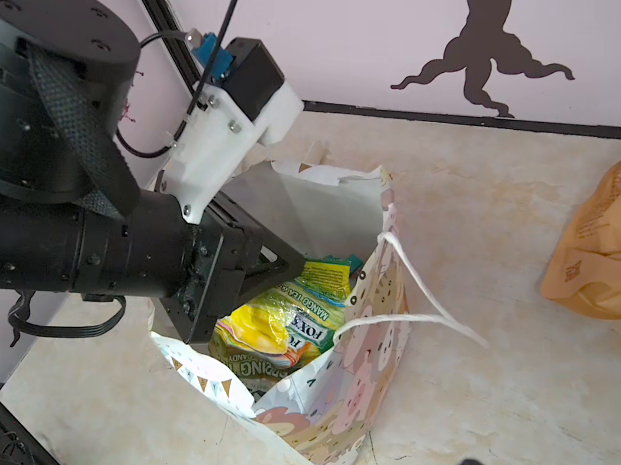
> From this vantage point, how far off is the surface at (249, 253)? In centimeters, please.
The camera is 20.6 cm from the surface at (249, 253).
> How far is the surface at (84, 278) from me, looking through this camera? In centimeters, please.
The surface at (84, 278) sits about 17.5 cm away.
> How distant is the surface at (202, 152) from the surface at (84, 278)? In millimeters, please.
Roughly 86 mm.
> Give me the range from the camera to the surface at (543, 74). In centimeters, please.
It's roughly 62.8 cm from the lens.
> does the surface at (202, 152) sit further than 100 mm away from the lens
Yep.
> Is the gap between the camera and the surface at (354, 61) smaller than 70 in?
Yep.
